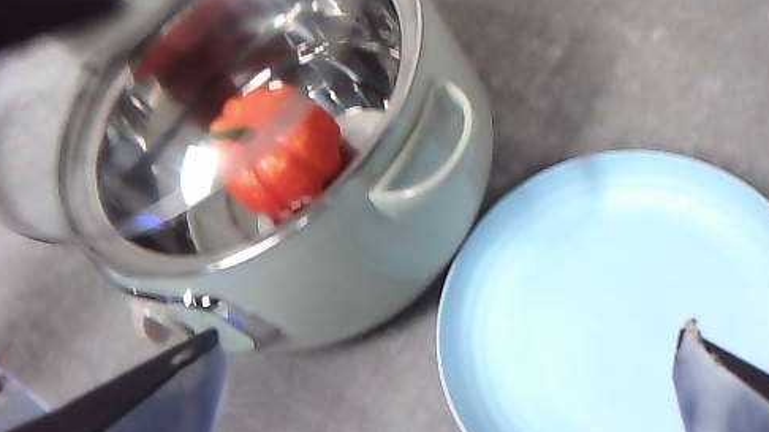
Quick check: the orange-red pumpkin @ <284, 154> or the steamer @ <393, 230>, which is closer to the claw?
the steamer

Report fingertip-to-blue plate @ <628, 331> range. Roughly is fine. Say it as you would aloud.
twenty-eight centimetres

